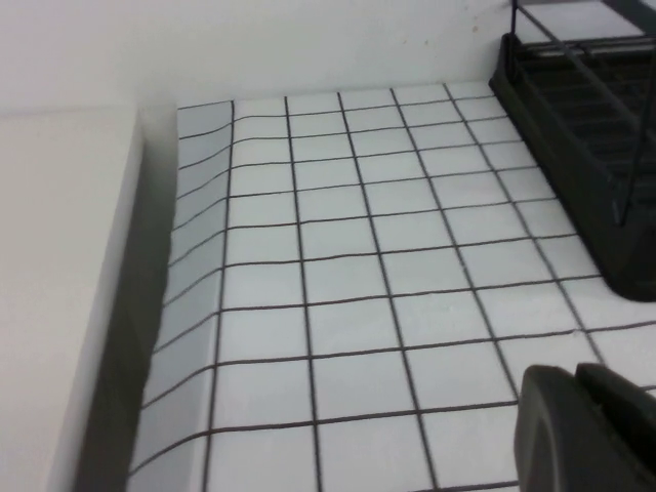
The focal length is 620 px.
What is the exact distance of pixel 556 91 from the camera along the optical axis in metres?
0.49

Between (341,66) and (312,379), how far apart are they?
1.045 ft

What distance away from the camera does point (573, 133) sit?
406 mm

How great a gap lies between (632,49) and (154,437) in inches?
20.13

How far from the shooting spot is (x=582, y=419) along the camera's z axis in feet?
0.30

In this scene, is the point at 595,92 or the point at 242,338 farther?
the point at 595,92

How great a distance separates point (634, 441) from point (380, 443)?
20.1cm

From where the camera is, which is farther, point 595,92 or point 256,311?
point 595,92

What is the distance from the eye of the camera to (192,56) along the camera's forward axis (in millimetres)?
516

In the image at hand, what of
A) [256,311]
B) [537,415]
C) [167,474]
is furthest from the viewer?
[256,311]

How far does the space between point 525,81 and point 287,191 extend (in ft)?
0.69

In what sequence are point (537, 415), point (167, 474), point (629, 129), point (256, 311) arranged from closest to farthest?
point (537, 415)
point (167, 474)
point (256, 311)
point (629, 129)

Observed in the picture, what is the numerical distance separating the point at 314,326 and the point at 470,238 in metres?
0.12

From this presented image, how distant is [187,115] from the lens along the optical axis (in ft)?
1.75

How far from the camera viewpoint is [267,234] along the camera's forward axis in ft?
1.31

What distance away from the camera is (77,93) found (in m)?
0.53

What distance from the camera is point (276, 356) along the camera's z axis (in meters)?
0.32

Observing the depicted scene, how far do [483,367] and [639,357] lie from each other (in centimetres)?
7.7

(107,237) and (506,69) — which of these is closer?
(107,237)

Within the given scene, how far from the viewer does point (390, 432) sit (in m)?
0.29

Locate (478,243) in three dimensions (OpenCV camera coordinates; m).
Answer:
(0.091, -0.005, 0.386)

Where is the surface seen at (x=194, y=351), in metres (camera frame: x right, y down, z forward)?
(-0.072, 0.052, 0.329)

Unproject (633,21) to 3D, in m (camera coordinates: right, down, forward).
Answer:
(0.150, -0.114, 0.310)
